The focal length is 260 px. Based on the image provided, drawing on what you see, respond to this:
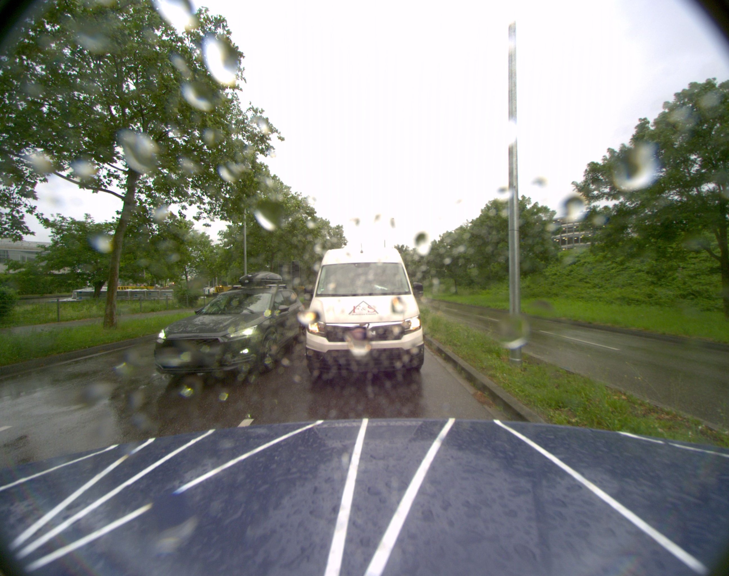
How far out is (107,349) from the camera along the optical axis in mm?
7389

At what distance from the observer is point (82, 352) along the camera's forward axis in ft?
22.5

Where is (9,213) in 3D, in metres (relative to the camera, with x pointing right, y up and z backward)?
(-12.14, 2.64, -8.73)

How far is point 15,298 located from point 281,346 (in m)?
17.7

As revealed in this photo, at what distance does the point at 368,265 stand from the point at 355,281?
0.82 metres

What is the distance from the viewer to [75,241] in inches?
872

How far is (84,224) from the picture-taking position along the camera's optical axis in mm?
21920

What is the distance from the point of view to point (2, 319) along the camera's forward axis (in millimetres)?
12732

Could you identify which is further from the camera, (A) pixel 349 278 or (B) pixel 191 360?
(A) pixel 349 278

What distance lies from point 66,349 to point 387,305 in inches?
356

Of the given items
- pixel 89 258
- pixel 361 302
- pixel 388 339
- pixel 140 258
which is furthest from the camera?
pixel 89 258

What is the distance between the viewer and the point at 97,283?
75.6 feet

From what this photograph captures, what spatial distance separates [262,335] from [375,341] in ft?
7.40

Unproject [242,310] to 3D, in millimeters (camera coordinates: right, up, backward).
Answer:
(-3113, -483, -6437)

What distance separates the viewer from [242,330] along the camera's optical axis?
180 inches

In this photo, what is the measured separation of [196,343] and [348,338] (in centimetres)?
235

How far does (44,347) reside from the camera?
20.0 ft

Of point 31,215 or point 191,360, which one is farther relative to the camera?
point 31,215

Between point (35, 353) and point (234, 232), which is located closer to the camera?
point (35, 353)

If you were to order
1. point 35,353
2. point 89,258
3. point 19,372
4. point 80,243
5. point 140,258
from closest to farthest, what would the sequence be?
1. point 19,372
2. point 35,353
3. point 140,258
4. point 89,258
5. point 80,243

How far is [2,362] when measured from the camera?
551 cm

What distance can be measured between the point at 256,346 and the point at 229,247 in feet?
72.8

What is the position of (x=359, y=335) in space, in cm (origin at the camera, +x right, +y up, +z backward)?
(-9, -66, -378)
